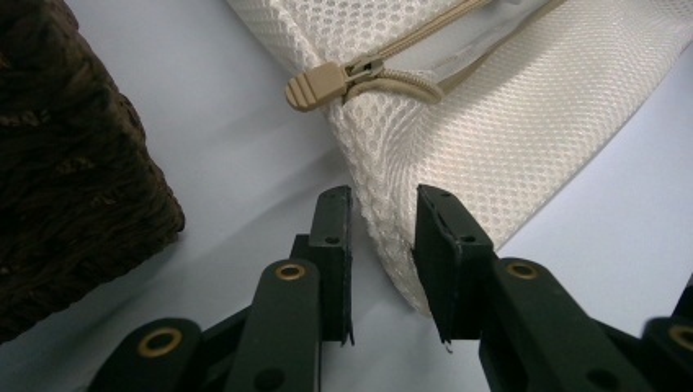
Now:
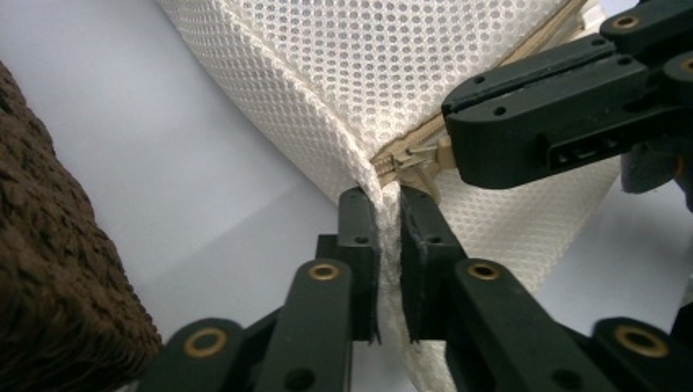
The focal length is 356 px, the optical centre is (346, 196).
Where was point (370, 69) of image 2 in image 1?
out of view
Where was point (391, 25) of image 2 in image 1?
out of view
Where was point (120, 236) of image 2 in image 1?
[142, 122]
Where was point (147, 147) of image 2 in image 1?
[169, 48]
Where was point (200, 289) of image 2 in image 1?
[219, 174]
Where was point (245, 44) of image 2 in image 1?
out of view
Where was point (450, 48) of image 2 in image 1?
out of view
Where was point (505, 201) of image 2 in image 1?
[532, 107]
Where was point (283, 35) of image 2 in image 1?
out of view
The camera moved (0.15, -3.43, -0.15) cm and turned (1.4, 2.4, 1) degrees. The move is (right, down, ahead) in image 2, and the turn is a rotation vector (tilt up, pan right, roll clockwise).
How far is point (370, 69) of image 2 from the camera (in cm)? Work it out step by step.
Same point in image 1: out of view, so can't triangulate
Depth by eye ≈ 9.7 cm
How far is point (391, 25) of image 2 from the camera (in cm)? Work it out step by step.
Same point in image 1: out of view, so can't triangulate
Depth by eye ≈ 9.8 cm
